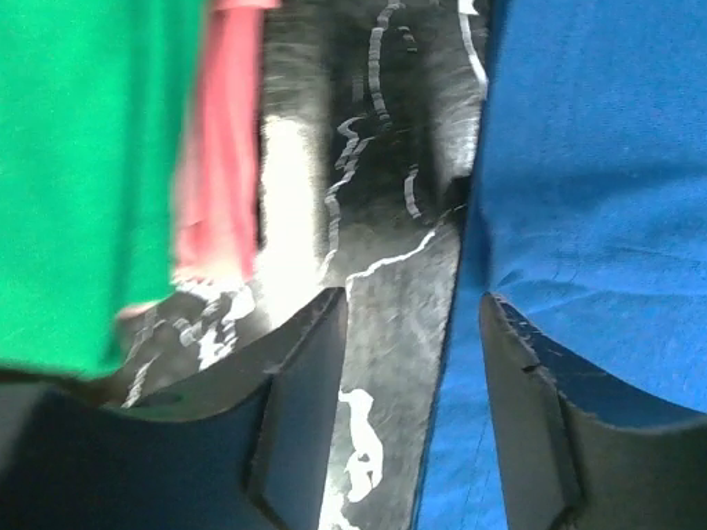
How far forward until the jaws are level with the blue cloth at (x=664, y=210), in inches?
Still 1.6 inches.

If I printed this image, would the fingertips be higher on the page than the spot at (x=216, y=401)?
Yes.

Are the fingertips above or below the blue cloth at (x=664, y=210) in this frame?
In the frame, the fingertips are below the blue cloth at (x=664, y=210).

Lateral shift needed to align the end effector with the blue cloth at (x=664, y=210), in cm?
Close to 8.3 centimeters right.

